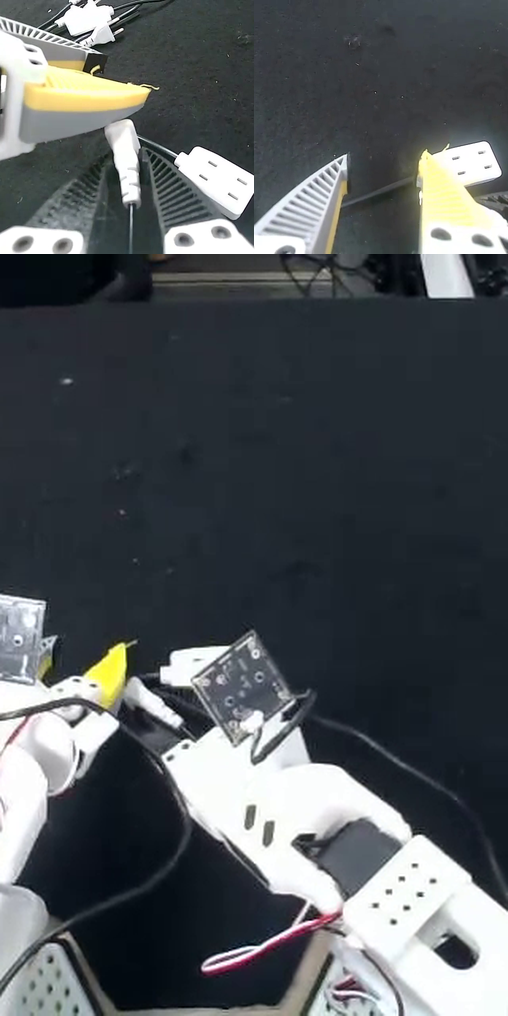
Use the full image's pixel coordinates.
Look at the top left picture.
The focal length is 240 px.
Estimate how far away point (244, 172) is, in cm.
16.2
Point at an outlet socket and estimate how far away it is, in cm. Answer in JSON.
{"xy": [218, 180], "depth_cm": 16.2}
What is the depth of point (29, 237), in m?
0.072
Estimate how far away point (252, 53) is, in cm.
25.2
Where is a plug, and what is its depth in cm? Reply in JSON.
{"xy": [122, 140], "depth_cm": 12.0}
